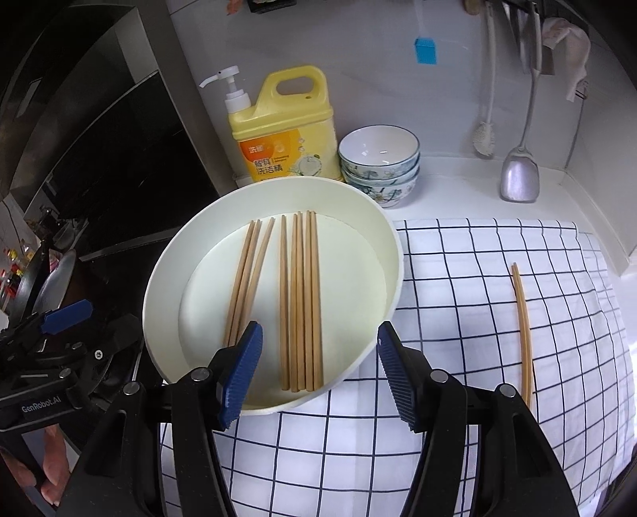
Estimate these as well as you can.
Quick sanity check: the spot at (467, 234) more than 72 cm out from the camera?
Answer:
No
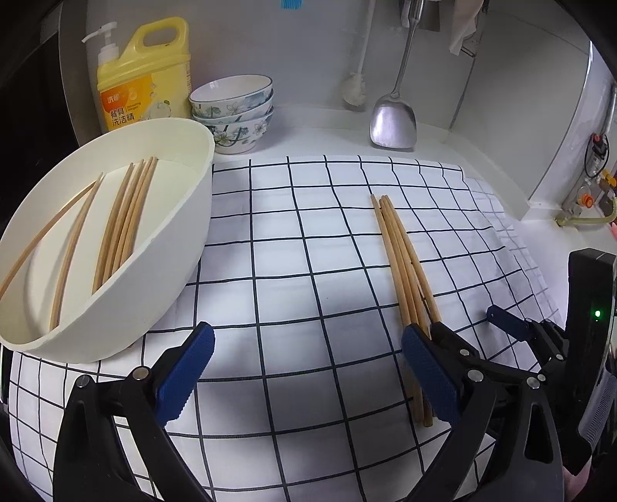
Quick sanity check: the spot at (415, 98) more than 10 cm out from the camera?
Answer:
Yes
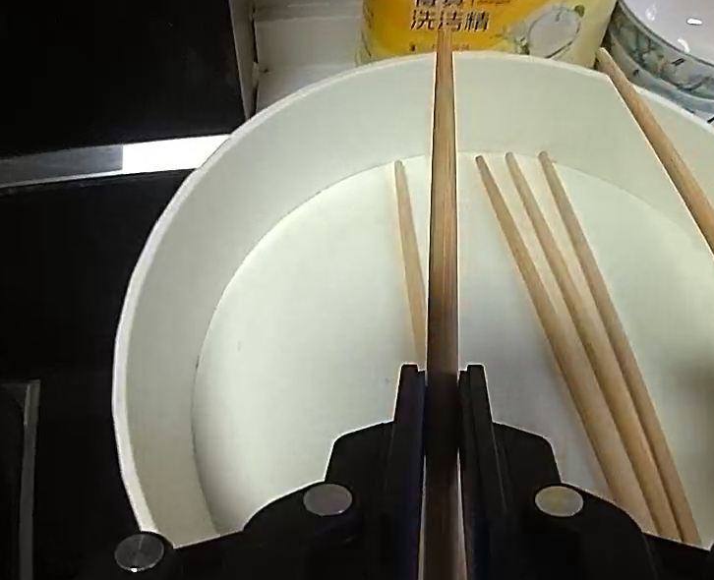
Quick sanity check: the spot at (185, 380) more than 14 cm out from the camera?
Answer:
Yes
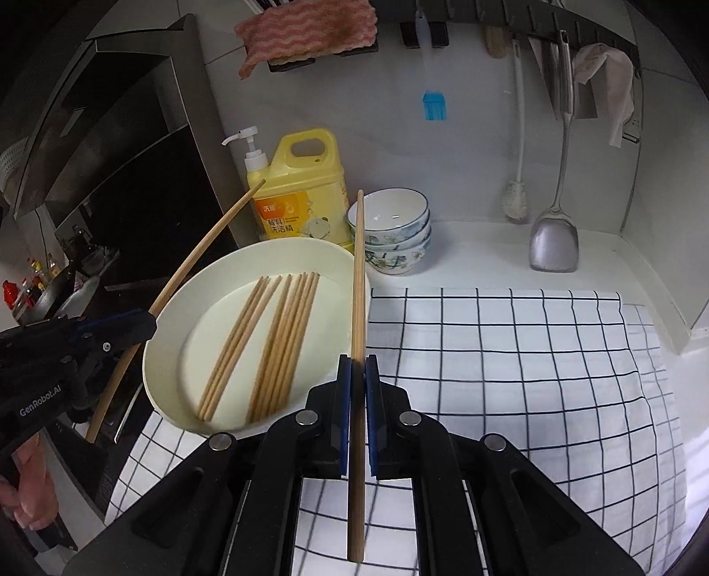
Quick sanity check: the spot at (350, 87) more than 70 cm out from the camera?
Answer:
No
